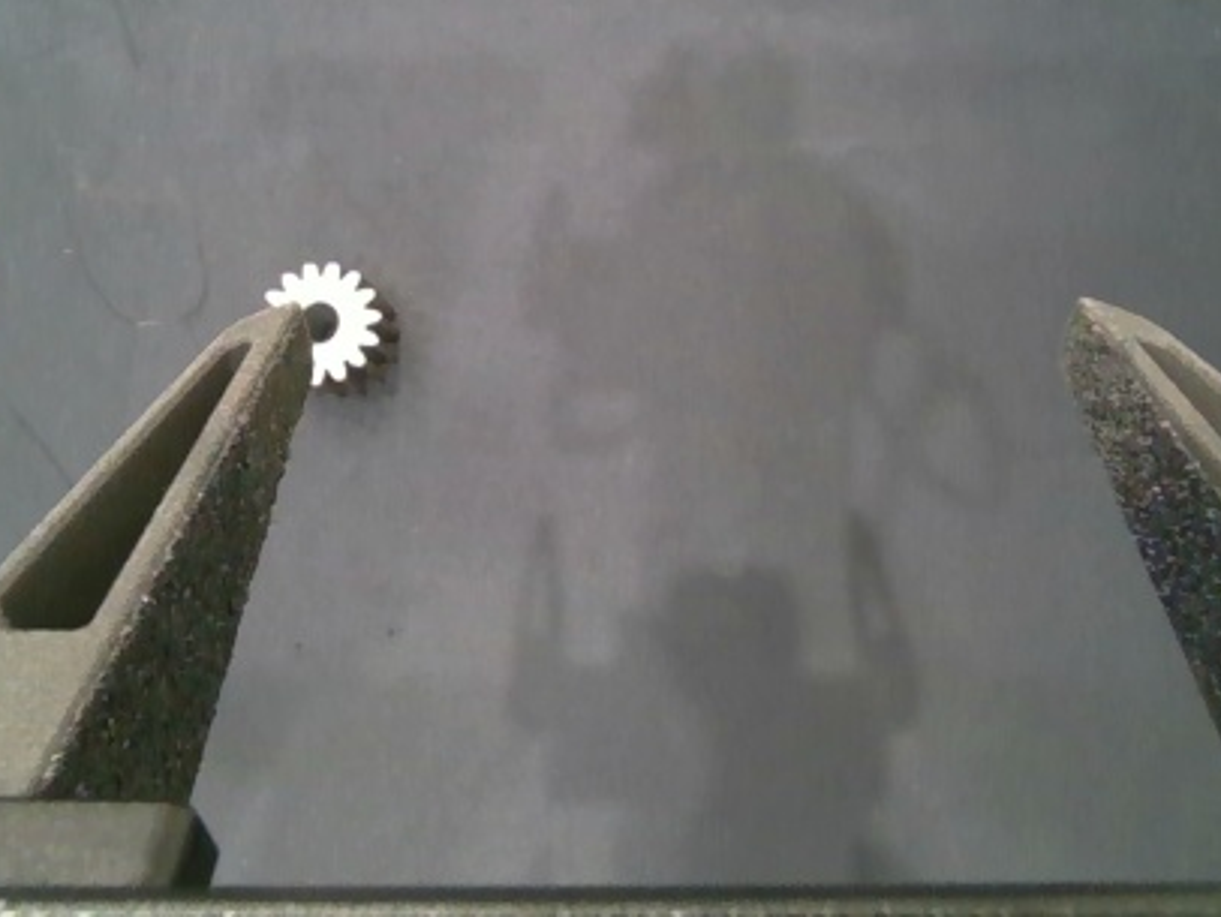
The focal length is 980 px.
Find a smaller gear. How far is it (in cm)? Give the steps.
Position in the image: (353, 320)
Opposite edges: (308, 265), (367, 377)
Apparent span = sqrt((367 - 308)^2 + (377 - 265)^2) = 127 px
Real span ≈ 4.4 cm
Depth = focal length * real span / apparent span = 980 * 4.4 / 127 = 34.0 cm
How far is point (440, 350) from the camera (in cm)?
35.0
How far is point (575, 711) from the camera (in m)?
0.325
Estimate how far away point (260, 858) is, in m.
0.324
